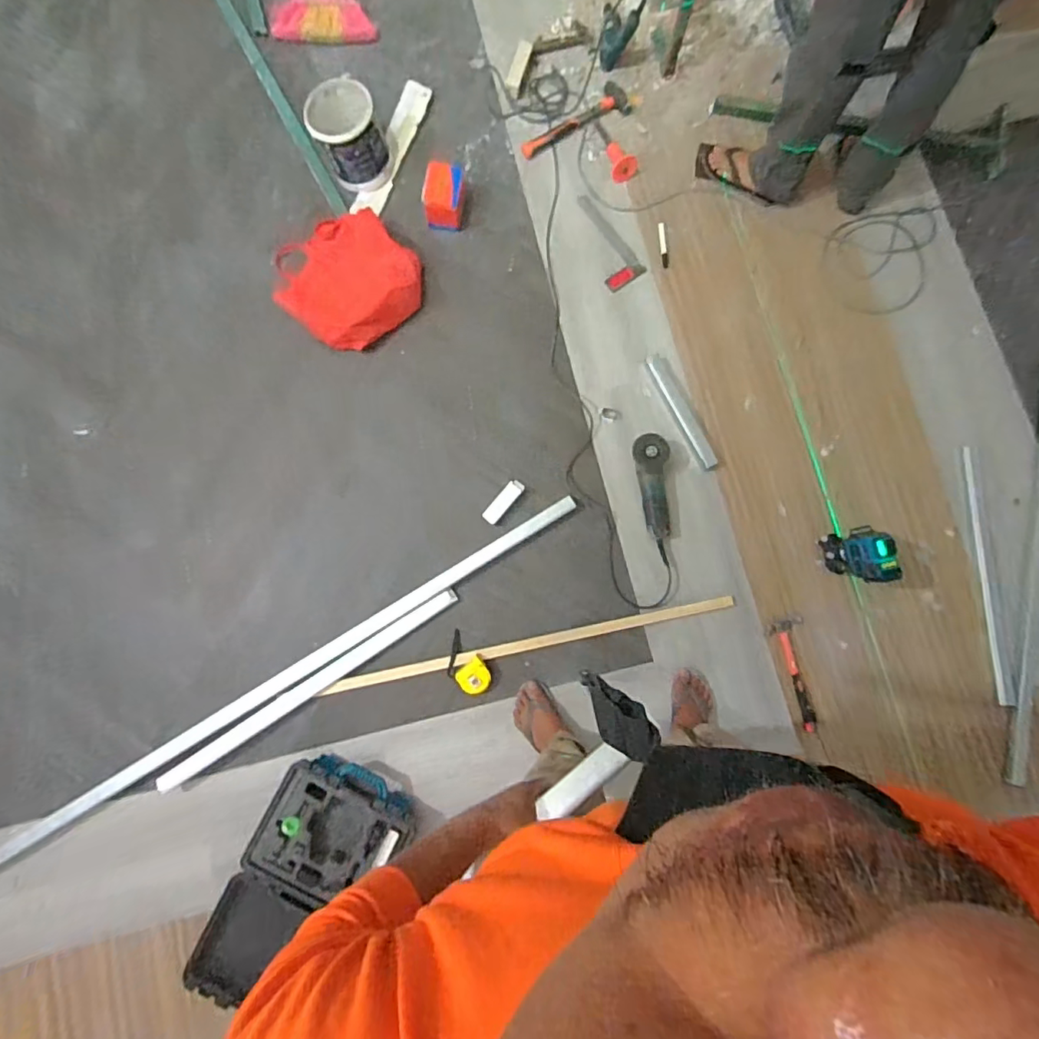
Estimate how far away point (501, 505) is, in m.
1.437
